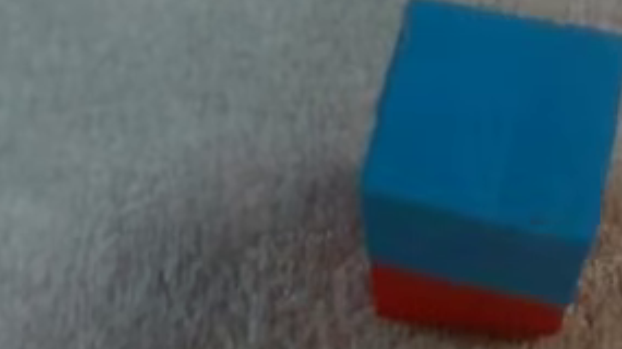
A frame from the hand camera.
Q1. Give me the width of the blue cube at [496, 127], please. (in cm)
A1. Roughly 3.9 cm.

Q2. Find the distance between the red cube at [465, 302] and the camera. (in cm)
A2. Roughly 27.0 cm.

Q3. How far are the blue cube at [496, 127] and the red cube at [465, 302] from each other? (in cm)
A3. Roughly 5.4 cm.

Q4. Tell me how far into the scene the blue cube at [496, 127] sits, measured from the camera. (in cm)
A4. Roughly 23.0 cm.

